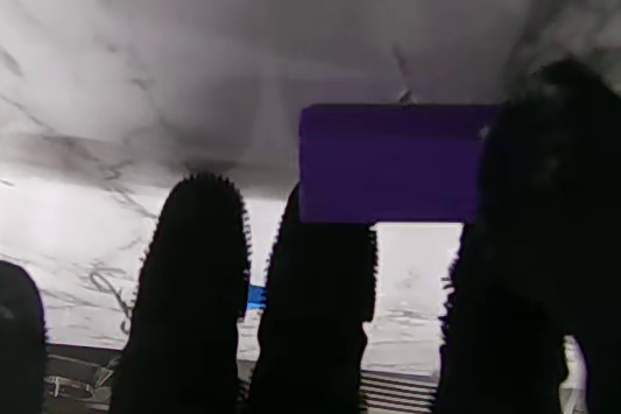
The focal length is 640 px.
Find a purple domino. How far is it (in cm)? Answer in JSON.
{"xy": [387, 162], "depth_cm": 9.3}
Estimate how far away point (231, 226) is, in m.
0.117
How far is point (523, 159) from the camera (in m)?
0.079
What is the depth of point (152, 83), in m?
0.094
